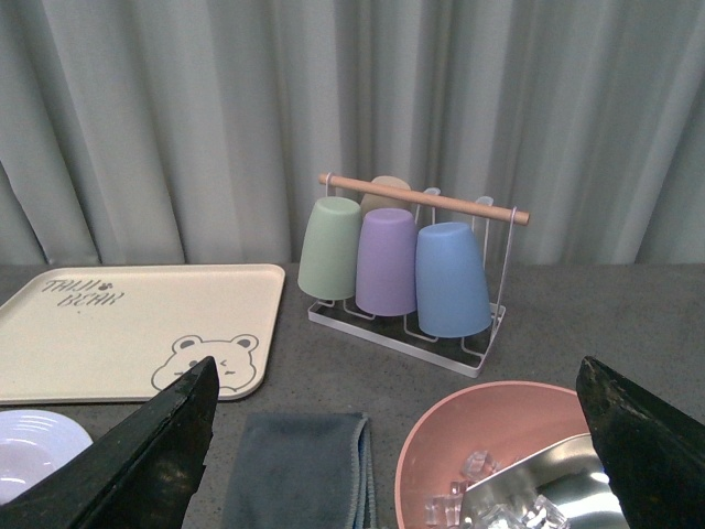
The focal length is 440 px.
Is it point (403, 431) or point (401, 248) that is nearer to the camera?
point (403, 431)

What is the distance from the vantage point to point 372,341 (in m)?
0.539

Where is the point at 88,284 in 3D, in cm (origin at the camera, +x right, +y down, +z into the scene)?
(-40.7, 2.3, 67.1)

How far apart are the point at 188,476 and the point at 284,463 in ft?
1.074

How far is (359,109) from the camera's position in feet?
2.073

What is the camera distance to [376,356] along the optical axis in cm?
51.8

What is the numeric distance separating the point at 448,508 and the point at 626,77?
597 millimetres

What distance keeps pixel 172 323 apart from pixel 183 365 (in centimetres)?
9.2

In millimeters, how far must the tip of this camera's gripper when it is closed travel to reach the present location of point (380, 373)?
406

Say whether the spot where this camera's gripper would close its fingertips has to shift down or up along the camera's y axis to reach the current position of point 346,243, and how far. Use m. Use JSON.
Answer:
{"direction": "up", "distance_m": 0.053}

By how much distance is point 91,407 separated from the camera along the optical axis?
461 mm

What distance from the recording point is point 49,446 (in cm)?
40.4

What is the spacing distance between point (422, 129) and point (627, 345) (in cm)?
38.6

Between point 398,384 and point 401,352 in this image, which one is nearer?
point 398,384

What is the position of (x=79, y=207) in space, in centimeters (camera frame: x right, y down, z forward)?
(-42.4, -9.7, 67.5)

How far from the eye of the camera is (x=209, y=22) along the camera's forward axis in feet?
1.727

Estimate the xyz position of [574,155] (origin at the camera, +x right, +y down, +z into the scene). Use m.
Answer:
(0.316, -0.163, 0.622)

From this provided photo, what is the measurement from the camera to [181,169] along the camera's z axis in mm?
644

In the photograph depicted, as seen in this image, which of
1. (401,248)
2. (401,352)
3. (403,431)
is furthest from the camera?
(401,352)

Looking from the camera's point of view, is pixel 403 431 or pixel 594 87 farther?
pixel 594 87

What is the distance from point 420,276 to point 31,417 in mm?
408

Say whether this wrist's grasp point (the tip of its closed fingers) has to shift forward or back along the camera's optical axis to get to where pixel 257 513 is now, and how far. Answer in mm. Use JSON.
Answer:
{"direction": "forward", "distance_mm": 248}

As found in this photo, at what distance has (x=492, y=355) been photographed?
0.515 meters

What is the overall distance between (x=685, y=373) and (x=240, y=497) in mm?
489

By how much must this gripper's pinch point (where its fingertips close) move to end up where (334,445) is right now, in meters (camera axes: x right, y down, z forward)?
(-0.025, 0.136, 0.293)

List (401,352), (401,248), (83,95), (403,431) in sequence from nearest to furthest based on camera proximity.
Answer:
(403,431), (401,248), (401,352), (83,95)

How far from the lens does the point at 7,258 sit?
28.36 inches
